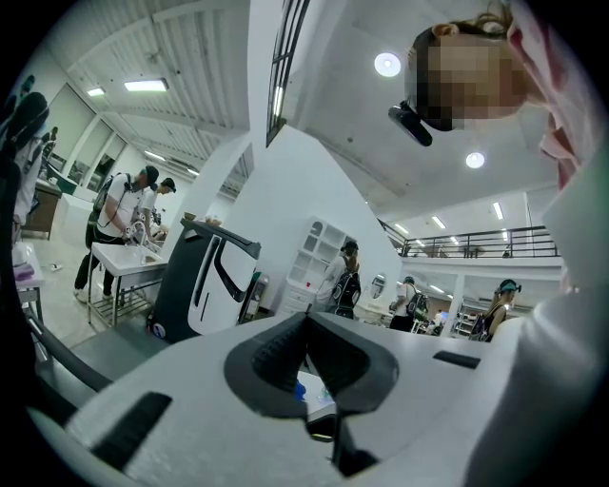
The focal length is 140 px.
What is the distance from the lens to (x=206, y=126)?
1.679 meters

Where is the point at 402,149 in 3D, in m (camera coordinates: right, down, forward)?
(3.492, -3.252, 3.932)

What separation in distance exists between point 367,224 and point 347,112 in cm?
394.1

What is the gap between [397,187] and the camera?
221.98 inches

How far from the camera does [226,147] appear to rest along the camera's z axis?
1.394 meters

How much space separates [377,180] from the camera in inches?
229.44

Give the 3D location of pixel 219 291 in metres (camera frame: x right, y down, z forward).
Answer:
(-0.609, 0.360, 0.912)

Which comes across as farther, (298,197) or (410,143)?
(410,143)

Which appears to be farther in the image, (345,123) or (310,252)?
(345,123)

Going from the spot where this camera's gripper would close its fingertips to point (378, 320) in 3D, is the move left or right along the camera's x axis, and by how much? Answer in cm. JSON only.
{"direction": "right", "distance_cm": 140.8}

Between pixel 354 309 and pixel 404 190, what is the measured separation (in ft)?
19.504

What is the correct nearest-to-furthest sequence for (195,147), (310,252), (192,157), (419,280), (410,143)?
1. (310,252)
2. (195,147)
3. (192,157)
4. (410,143)
5. (419,280)

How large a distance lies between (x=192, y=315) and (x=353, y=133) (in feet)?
20.344

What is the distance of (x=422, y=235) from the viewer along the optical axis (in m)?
6.515

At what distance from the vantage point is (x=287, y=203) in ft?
7.924

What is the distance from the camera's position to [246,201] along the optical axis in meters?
2.272

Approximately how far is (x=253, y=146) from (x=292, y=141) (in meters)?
1.102

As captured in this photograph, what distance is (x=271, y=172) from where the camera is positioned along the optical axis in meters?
2.405

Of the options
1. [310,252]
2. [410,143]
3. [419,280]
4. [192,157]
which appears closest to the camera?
[310,252]

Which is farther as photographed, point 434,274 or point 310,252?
point 434,274

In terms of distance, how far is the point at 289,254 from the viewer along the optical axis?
7.724 feet

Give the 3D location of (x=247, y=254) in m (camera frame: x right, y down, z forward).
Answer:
(-0.426, 0.097, 1.044)

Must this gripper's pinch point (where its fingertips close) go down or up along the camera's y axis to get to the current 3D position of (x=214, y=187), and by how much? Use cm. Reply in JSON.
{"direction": "up", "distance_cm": 66.0}

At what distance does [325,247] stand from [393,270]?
1.898m

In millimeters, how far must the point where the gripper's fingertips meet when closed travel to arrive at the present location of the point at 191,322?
1210

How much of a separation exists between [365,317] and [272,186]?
112.36 inches

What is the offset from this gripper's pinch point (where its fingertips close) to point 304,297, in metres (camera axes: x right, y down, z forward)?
(-0.007, 0.695, 1.738)
